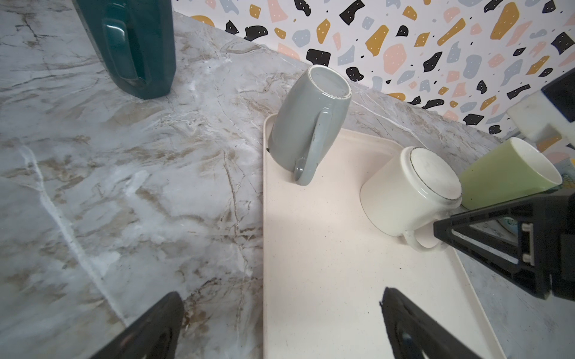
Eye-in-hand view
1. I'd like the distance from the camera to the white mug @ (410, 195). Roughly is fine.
21 centimeters
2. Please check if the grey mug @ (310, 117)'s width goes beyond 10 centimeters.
No
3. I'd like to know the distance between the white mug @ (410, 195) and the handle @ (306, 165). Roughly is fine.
11 centimeters
